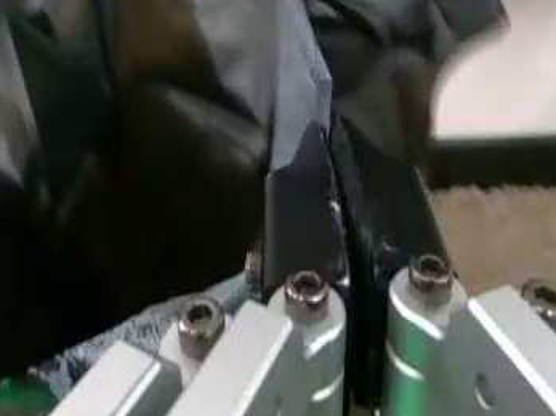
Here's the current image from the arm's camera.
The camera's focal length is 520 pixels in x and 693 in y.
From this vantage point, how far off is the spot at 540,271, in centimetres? Roughly 50.2 centimetres.
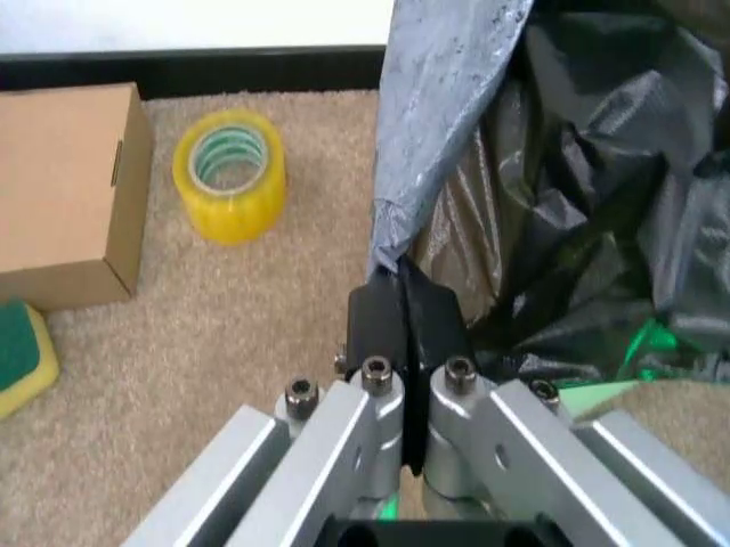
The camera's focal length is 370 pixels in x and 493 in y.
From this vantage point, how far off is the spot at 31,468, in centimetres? Roughly 30.3 centimetres.
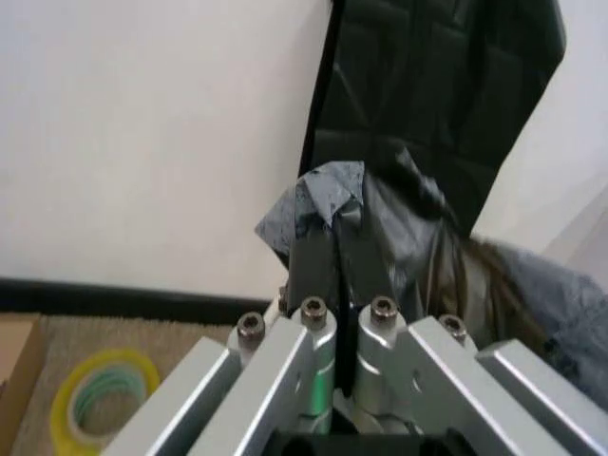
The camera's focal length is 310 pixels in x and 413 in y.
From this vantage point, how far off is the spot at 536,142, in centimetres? Roughly 52.3 centimetres.
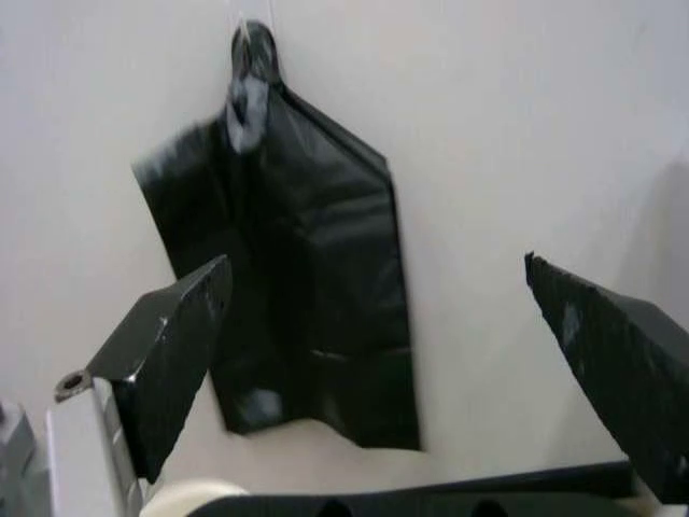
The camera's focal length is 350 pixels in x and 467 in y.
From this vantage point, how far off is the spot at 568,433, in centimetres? Roughly 57.0 centimetres.
